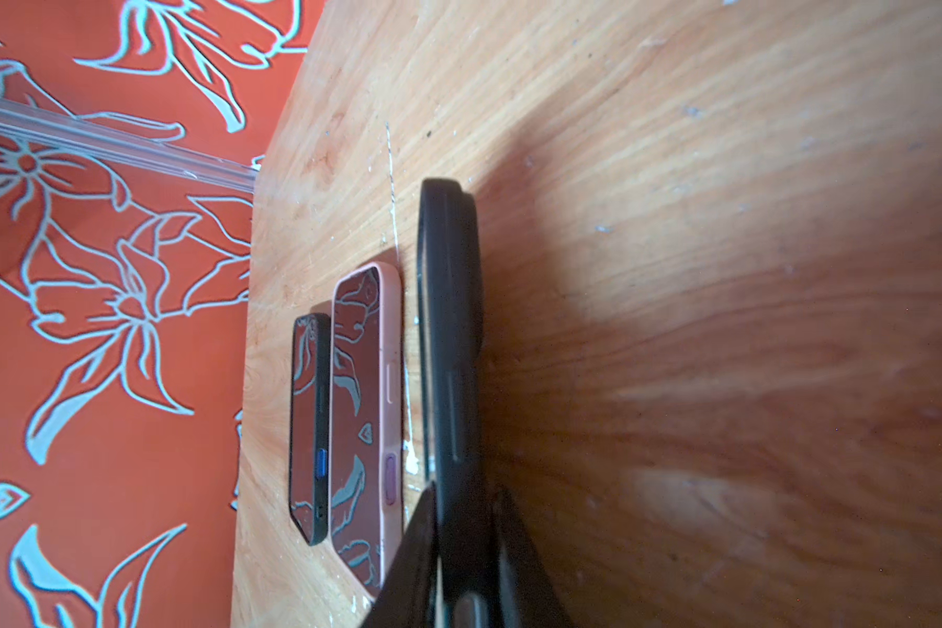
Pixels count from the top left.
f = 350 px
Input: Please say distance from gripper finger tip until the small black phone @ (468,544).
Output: Around 0.024 metres to the small black phone @ (468,544).
